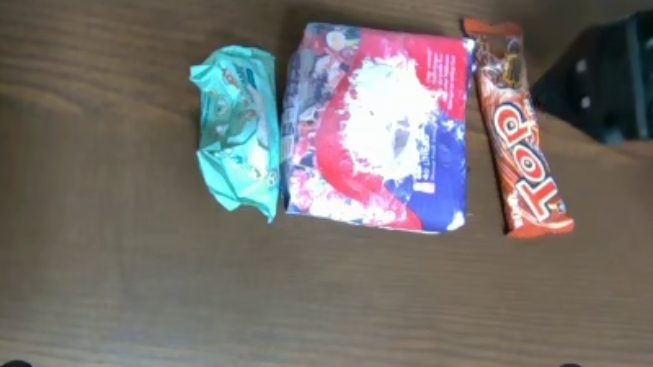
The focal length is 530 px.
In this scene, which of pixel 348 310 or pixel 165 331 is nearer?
pixel 165 331

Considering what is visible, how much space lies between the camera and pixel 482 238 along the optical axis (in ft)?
1.356

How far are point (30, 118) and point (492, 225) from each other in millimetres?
348

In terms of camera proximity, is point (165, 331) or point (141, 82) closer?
point (165, 331)

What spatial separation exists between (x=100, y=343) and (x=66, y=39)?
217 mm

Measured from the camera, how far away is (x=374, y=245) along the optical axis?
1.292 ft

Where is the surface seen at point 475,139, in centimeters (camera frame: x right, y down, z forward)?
(11.6, -3.4, 42.9)

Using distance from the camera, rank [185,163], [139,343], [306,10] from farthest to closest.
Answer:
[306,10]
[185,163]
[139,343]

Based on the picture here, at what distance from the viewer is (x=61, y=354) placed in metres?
0.332

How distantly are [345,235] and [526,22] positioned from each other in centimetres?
24.2

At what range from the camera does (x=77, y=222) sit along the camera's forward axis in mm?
350

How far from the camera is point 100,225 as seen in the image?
13.91 inches

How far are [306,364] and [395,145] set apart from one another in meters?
0.163

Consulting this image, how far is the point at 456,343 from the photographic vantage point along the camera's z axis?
393 millimetres

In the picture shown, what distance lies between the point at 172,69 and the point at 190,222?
0.115 m

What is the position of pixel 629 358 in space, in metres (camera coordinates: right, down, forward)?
(0.234, 0.136, 0.420)

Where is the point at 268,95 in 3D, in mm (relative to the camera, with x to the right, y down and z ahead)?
(-40, -60, 363)

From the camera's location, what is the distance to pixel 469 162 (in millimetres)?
424

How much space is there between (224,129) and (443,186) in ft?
0.485

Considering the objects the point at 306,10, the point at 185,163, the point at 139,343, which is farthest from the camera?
the point at 306,10

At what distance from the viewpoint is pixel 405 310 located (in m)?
0.389

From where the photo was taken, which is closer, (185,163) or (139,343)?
(139,343)

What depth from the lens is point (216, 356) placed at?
1.160ft
